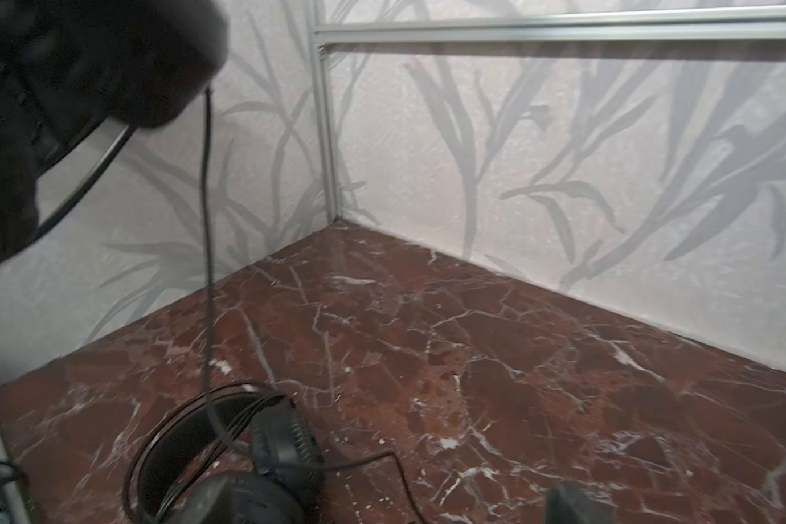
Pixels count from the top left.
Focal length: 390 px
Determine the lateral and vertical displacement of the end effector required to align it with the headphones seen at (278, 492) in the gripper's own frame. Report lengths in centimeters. Left by 8.5 centimeters, down by 20.7 centimeters
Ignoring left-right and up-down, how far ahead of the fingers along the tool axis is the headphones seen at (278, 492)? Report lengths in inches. 6.0 inches
